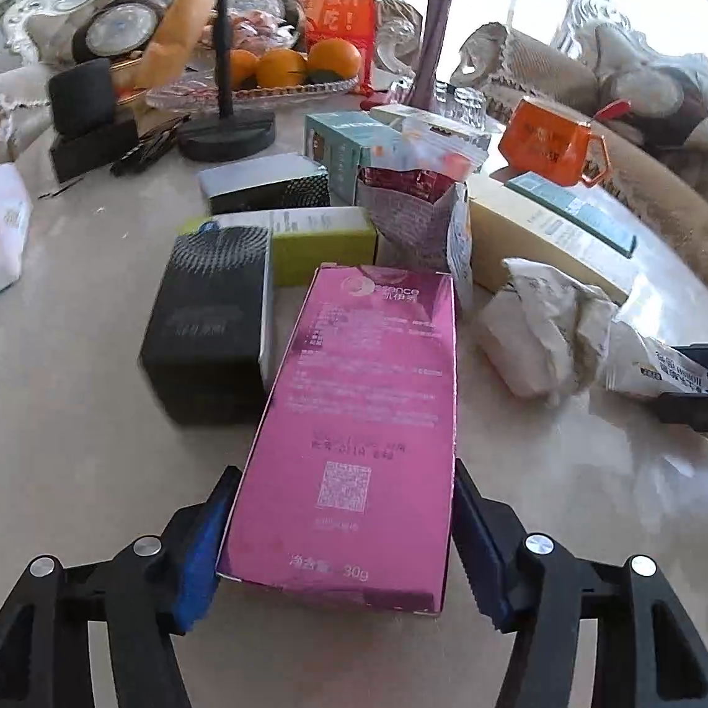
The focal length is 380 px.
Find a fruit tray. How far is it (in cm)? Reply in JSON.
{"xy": [280, 77], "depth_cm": 36.5}
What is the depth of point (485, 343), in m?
0.159
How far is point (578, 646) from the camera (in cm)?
9.2
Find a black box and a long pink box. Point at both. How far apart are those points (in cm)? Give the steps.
Black box: pixel (206, 331), depth: about 11.1 cm
Long pink box: pixel (367, 374), depth: about 12.0 cm
Gap across the image: about 5.1 cm
Depth gap = 12.0 - 11.1 = 0.9 cm
Total distance = sqrt(gap across the image^2 + depth gap^2) = sqrt(5.1^2 + 0.9^2) = 5.2 cm
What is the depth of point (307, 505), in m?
0.094
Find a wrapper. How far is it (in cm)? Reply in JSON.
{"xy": [646, 367], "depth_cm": 14.3}
